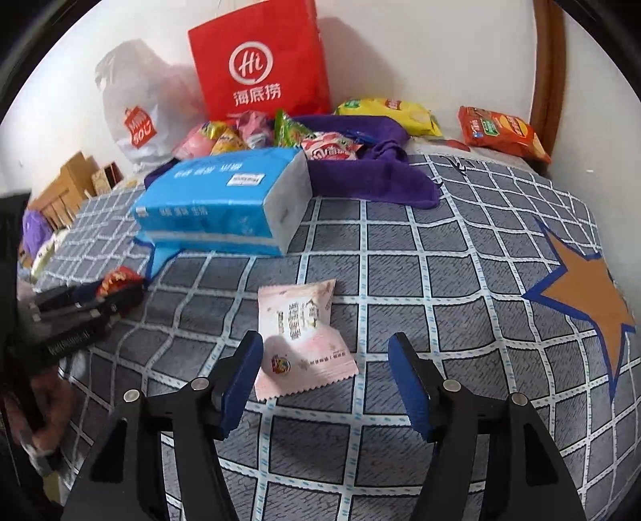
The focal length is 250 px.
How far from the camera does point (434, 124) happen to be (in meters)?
0.34

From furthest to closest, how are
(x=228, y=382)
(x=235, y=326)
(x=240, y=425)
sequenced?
(x=235, y=326) → (x=240, y=425) → (x=228, y=382)

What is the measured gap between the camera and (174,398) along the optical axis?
6.1 cm

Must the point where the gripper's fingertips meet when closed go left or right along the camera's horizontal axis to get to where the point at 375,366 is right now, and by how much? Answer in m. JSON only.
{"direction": "right", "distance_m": 0.026}

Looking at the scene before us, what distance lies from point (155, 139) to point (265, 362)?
0.52 m

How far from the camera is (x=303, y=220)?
0.702ft

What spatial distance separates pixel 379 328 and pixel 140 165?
0.62m

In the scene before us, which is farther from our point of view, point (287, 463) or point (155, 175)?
point (155, 175)

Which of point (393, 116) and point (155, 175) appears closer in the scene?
point (155, 175)

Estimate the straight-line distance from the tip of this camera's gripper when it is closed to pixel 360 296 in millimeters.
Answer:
41

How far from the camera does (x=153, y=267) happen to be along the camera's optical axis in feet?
0.65

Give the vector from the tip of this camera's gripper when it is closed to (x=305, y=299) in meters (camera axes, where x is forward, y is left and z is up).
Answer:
(0.012, 0.012, 0.021)

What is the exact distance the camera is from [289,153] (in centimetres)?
18.4

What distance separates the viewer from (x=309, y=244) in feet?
0.63

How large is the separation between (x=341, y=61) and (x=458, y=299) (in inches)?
19.10

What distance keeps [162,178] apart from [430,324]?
0.26 m

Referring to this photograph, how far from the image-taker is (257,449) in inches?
3.83

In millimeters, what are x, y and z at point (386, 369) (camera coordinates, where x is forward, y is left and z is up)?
(121, -33, -51)

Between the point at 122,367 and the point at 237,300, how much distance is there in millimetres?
105

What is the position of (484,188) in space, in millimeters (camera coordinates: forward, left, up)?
(230, -184, 98)

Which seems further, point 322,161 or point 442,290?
point 322,161

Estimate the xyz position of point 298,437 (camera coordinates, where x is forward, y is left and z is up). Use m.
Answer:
(0.100, 0.013, -0.080)

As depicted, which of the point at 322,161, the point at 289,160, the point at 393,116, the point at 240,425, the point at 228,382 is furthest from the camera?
the point at 393,116

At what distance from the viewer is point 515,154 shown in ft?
1.05

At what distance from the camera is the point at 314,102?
341mm

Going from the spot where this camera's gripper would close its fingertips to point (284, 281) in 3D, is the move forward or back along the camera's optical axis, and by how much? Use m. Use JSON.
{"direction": "forward", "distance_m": 0.041}

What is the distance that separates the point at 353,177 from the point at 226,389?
20.0 centimetres
